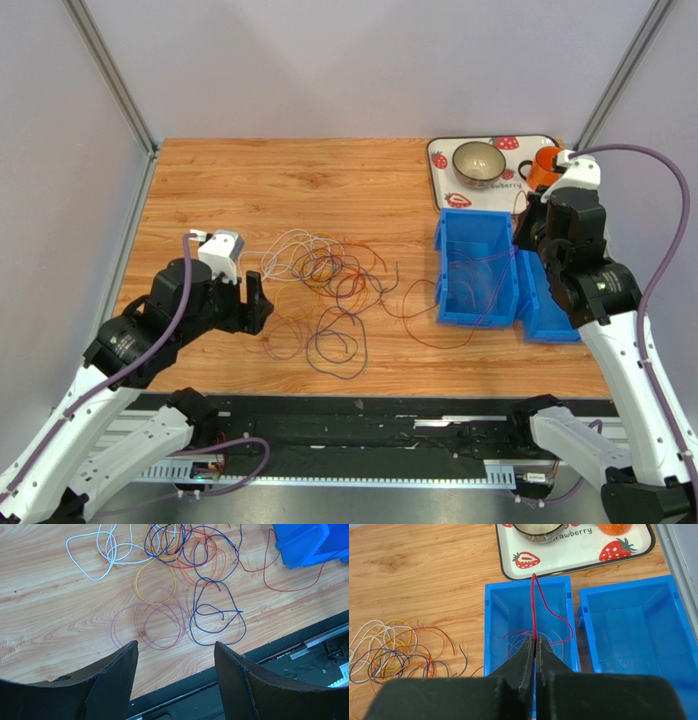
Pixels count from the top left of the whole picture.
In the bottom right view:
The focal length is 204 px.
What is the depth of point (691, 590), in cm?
46.4
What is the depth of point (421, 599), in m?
0.50
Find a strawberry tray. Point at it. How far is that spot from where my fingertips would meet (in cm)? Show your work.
Where the fingertips would meet: at (533, 641), depth ≈ 14.9 cm
Strawberry tray: at (558, 557), depth ≈ 48.0 cm
Forward = object depth − fingertip depth = 48.0 − 14.9 = 33.1 cm
Right of the fingertips ≈ 5.7 cm
Down from the fingertips ≈ -16.0 cm
Straight-line distance = √(forward² + right² + down²) = √(33.1² + 5.7² + (-16.0)²) = 37.2 cm
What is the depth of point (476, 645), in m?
0.45
